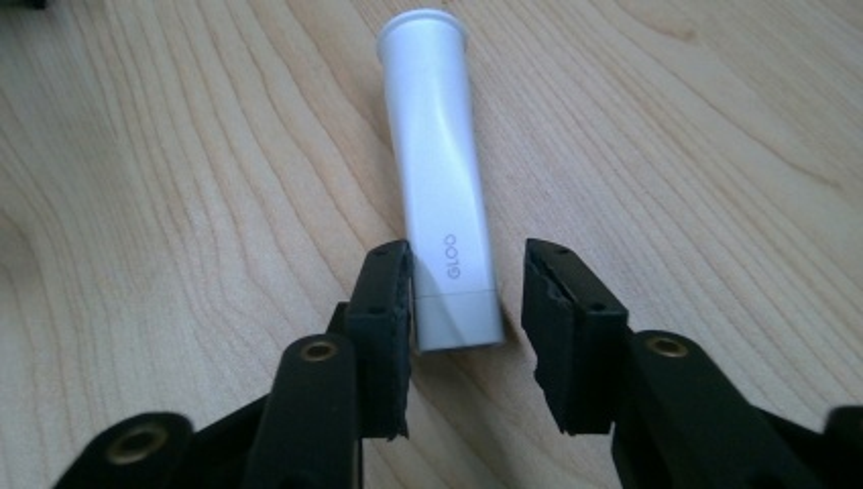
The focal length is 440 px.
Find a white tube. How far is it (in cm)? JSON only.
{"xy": [420, 39], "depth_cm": 11.6}
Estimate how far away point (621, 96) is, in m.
0.141
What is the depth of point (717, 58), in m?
0.147
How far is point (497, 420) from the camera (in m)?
0.109
